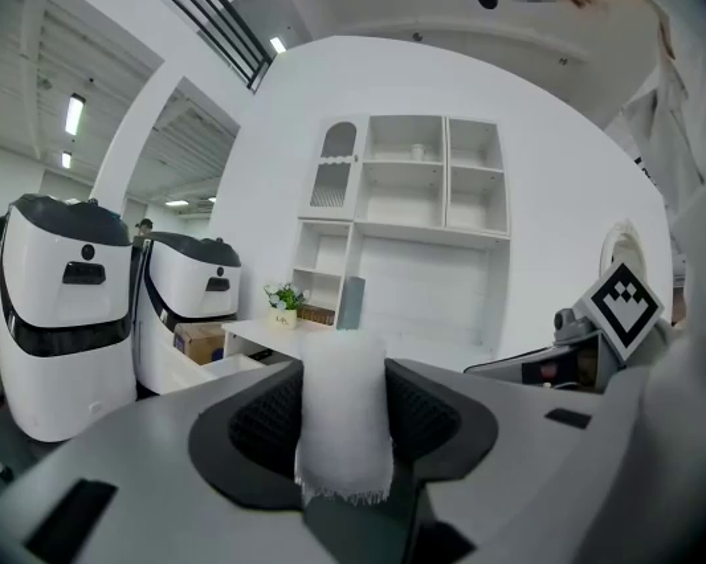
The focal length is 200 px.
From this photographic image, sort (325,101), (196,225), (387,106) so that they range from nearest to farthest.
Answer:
1. (387,106)
2. (325,101)
3. (196,225)

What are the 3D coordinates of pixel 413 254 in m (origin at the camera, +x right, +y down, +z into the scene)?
(0.326, -0.142, 1.038)

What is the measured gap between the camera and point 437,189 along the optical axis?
0.974 m

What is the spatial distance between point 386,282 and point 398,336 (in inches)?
11.52

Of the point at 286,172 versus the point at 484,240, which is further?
the point at 286,172

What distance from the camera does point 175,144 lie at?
2.029 m

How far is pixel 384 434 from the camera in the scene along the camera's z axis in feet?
0.315

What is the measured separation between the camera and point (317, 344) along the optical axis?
101mm

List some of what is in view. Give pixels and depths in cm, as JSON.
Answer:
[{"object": "drawer", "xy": [243, 351], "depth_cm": 71.1}, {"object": "white roll", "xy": [343, 415], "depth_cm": 9.1}]

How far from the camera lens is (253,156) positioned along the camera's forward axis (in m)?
1.407

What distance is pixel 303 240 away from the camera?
3.289ft

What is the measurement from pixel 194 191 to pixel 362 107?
14.826 ft

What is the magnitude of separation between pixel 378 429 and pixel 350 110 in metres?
1.702

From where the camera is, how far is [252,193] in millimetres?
1371

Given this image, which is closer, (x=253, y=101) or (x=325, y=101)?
(x=325, y=101)

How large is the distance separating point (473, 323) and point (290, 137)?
1.787m

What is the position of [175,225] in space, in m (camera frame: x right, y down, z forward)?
(-5.306, -1.587, 4.592)

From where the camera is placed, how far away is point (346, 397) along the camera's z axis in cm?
9.2
